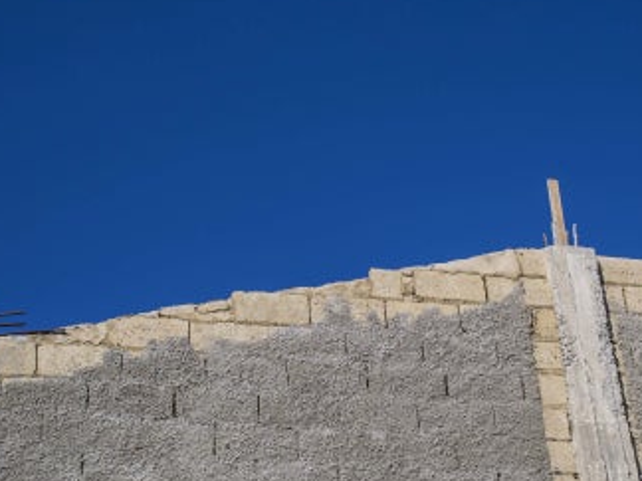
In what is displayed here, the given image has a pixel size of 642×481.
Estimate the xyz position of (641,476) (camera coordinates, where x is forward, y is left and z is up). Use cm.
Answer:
(999, -198, -146)

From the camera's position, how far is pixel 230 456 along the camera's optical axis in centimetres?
944

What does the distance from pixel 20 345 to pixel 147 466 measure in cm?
103

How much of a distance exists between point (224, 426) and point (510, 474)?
69.6 inches

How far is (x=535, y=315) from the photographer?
34.5ft

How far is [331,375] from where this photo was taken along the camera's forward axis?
990 cm

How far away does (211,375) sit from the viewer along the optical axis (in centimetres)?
967

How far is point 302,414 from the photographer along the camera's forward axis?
9701mm

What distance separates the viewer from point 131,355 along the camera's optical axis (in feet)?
31.5

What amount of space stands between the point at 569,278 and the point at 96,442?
3.36 metres

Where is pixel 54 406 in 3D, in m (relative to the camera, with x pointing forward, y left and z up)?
(9.31, 1.51, -0.95)

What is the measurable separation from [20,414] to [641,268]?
4303 millimetres

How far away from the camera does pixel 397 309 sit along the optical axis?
1029cm

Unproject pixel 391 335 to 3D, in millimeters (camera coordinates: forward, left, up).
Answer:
(10161, -442, -597)

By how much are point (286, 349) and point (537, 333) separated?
67.1 inches

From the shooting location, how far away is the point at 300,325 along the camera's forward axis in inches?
395

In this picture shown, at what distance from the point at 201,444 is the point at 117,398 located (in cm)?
55

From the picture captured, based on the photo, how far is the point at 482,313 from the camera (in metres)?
10.4
